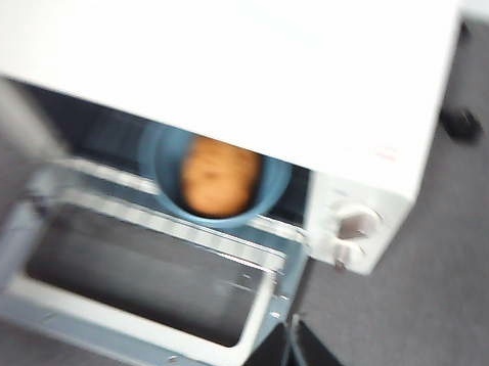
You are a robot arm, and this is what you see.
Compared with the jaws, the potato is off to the left.
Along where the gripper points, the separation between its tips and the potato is 26.5 centimetres.
